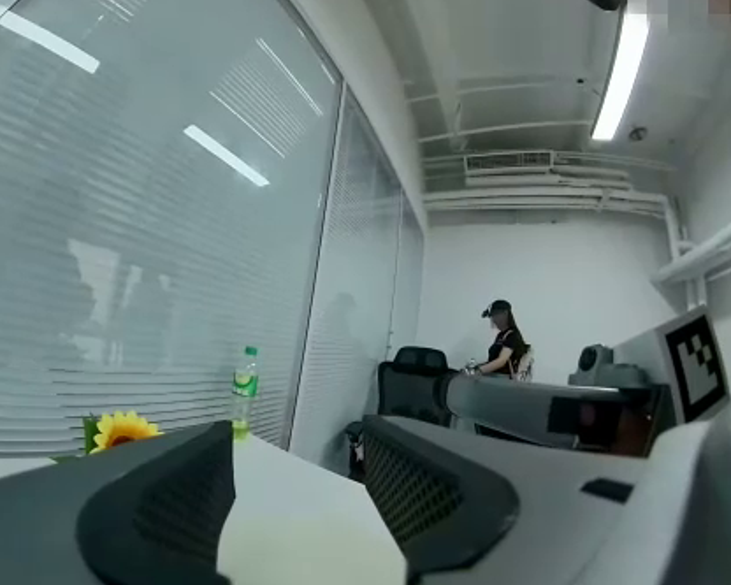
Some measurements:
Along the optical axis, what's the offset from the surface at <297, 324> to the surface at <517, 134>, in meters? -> 1.67 m
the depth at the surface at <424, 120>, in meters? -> 2.64 m
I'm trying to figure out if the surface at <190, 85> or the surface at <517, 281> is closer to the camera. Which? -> The surface at <190, 85>
